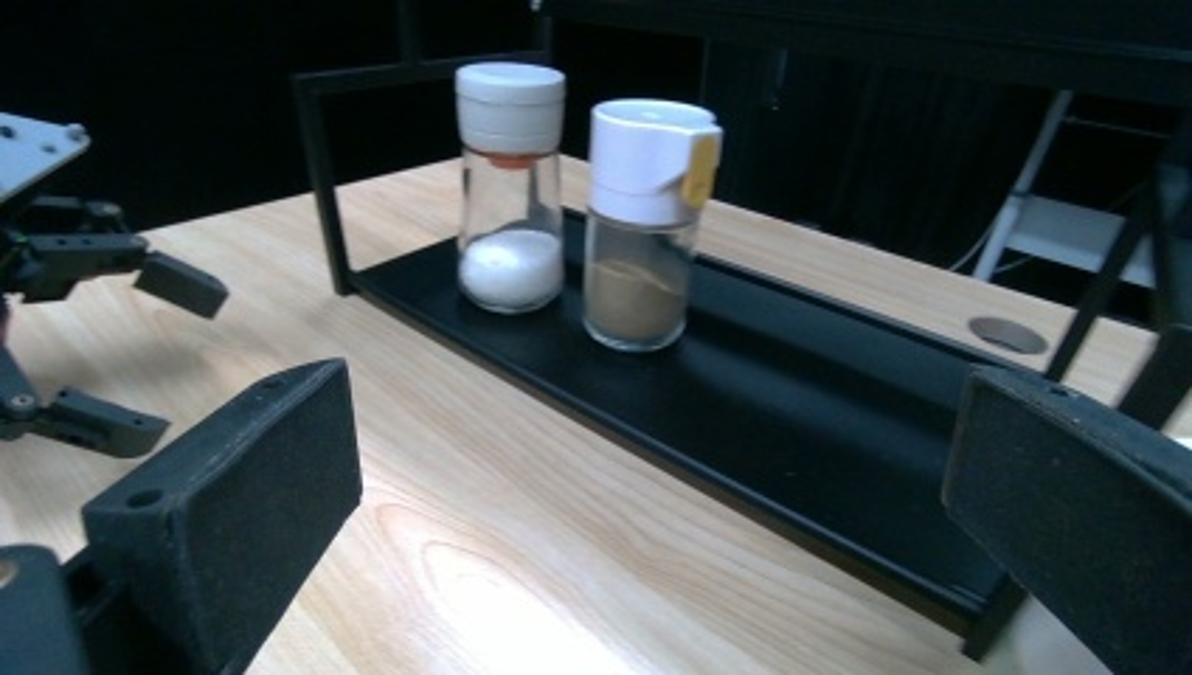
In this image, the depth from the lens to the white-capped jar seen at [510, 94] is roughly 30.4 centimetres.
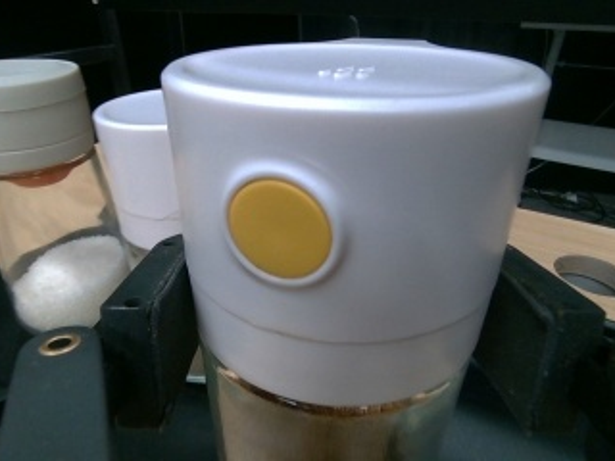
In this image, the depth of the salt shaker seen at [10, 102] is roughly 15.9 centimetres.
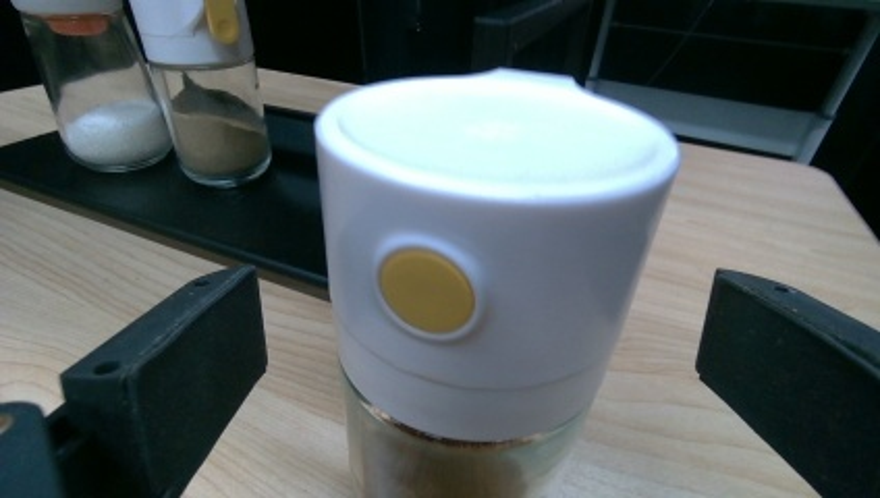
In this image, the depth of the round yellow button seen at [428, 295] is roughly 6.2 centimetres.
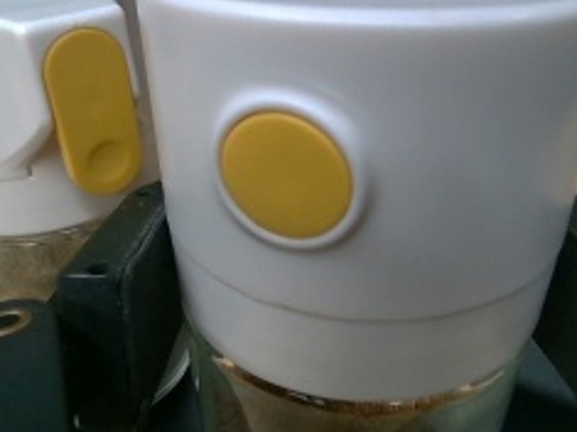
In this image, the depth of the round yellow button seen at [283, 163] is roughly 4.5 centimetres.
